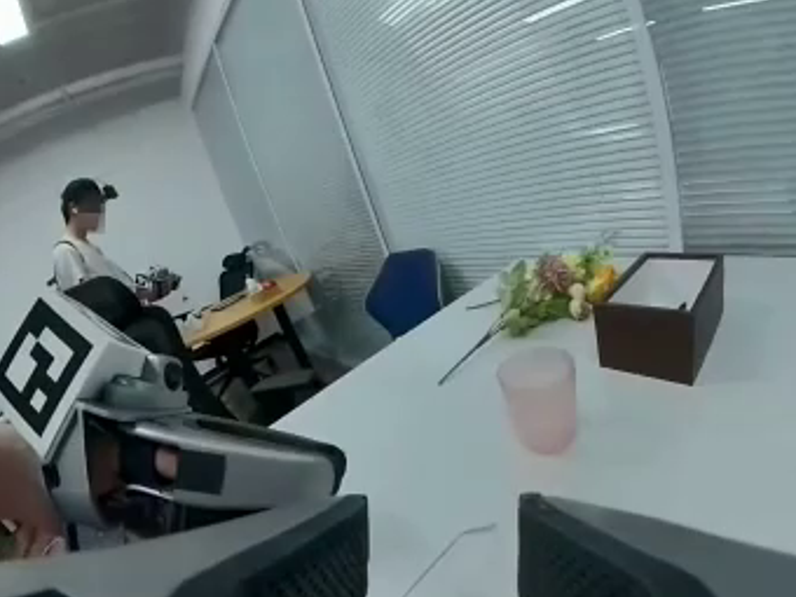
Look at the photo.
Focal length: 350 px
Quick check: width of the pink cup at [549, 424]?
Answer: approximately 65 mm
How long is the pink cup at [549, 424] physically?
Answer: approximately 108 mm
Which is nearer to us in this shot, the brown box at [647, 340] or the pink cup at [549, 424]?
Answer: the pink cup
